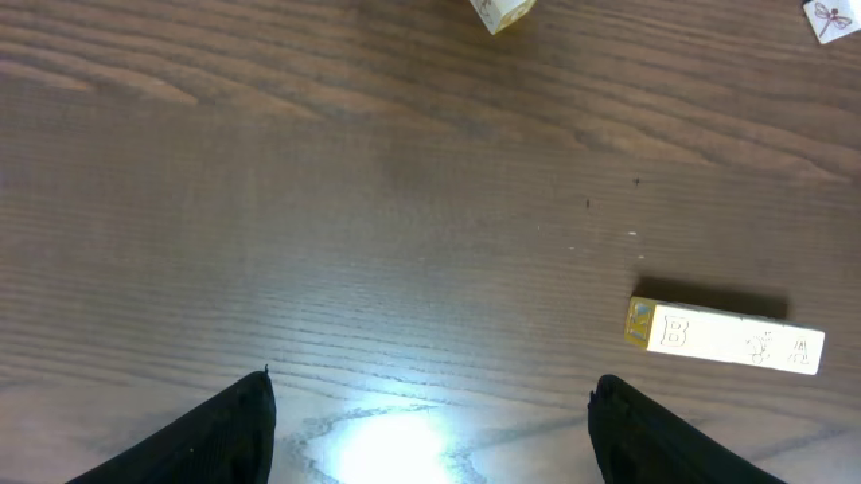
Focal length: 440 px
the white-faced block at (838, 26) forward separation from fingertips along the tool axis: 9.9 inches
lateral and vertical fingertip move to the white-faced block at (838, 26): 10.5 inches right, 2.9 inches up
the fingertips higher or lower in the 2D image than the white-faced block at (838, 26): lower
